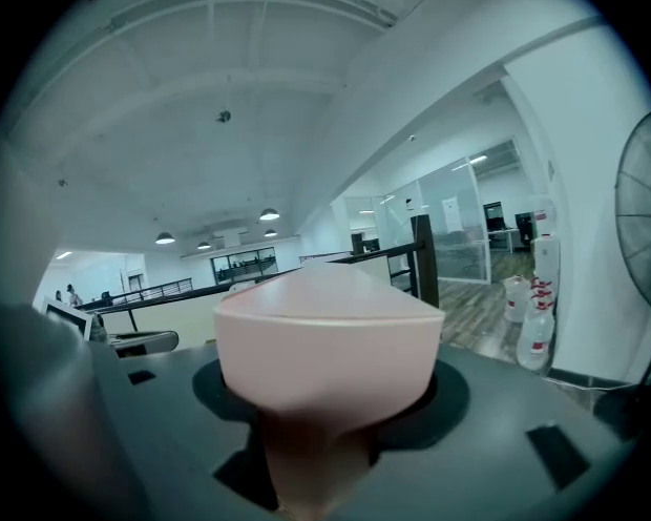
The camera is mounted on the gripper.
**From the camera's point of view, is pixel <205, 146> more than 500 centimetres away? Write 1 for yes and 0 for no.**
0

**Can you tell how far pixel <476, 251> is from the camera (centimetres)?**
223.9 centimetres

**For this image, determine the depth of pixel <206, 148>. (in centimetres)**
234.9 centimetres

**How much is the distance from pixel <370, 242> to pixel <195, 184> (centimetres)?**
505.5 centimetres

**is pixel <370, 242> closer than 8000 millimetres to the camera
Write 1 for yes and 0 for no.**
1

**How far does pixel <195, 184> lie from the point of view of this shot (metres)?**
3.287 metres

